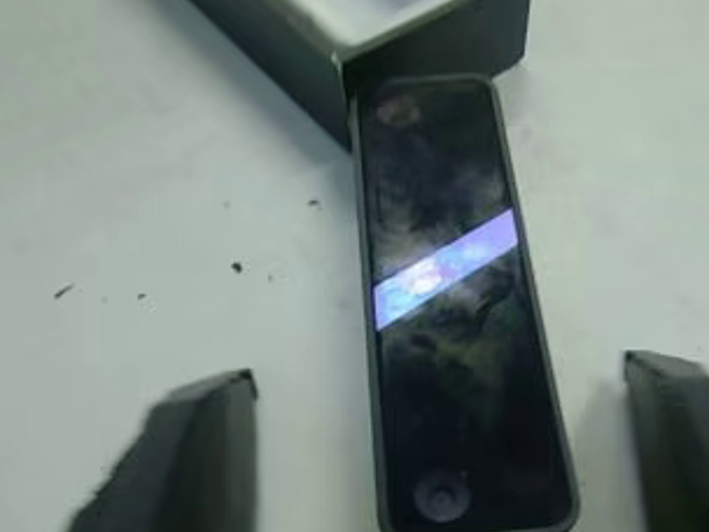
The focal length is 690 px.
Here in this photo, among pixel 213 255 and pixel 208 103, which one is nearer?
pixel 213 255

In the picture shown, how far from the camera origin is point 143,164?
0.156 m

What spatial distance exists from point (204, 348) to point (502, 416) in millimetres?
57

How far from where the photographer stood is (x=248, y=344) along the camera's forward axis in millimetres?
127

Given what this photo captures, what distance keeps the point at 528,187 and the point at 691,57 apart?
0.056 m

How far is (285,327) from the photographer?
129mm

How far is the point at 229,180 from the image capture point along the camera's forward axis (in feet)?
0.497

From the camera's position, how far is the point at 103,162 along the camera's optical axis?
0.158m

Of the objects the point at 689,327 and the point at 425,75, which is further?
the point at 425,75

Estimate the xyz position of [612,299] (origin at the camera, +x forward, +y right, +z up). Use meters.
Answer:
(0.125, 0.048, -0.006)

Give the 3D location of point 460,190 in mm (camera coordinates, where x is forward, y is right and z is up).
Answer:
(125, 19, 13)

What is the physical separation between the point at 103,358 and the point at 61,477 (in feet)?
0.073

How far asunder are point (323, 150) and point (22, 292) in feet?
0.208

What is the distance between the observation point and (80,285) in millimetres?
139

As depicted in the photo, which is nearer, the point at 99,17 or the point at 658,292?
the point at 658,292

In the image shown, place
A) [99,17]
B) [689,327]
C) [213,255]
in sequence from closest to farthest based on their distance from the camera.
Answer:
1. [689,327]
2. [213,255]
3. [99,17]

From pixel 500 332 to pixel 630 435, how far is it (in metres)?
0.029

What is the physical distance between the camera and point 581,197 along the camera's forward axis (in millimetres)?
141

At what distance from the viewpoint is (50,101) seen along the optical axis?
17.0 cm

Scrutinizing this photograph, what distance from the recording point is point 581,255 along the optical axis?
0.433 ft

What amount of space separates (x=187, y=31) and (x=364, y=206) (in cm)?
8.0

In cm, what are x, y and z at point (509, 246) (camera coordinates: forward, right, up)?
(11.6, 2.6, 0.4)

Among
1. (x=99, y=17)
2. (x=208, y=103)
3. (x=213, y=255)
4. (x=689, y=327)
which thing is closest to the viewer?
(x=689, y=327)
